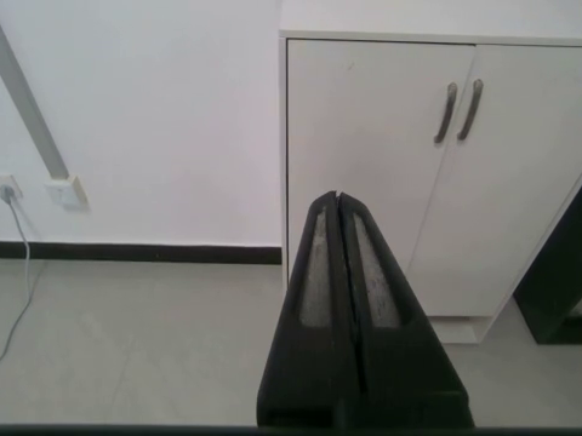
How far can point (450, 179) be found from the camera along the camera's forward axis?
696mm

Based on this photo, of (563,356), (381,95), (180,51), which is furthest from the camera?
(563,356)

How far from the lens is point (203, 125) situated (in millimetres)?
965

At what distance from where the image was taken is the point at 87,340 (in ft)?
3.62

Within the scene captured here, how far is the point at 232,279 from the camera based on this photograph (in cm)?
124.4

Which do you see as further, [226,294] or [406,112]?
[226,294]

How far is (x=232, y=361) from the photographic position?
1.06 m

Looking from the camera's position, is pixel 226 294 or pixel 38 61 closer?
pixel 38 61

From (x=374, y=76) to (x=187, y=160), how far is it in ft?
2.00

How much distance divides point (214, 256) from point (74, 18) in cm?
71.6

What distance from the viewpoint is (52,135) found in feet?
3.27

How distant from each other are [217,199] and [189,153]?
16.0cm

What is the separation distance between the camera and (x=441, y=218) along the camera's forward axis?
2.493 feet

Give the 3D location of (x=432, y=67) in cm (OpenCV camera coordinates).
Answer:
(19.9, -21.3, 55.7)

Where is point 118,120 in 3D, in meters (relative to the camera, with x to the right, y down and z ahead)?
(-0.411, -0.233, 0.965)

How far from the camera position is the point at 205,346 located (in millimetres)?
1089

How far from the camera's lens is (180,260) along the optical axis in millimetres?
1282

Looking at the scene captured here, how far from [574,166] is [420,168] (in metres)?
0.27

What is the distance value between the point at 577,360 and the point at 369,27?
1.11 metres

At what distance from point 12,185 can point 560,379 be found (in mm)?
1580

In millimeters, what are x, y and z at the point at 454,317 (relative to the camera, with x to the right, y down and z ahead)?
(469, 288, 1126)

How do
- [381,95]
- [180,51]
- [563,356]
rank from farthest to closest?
[563,356]
[180,51]
[381,95]
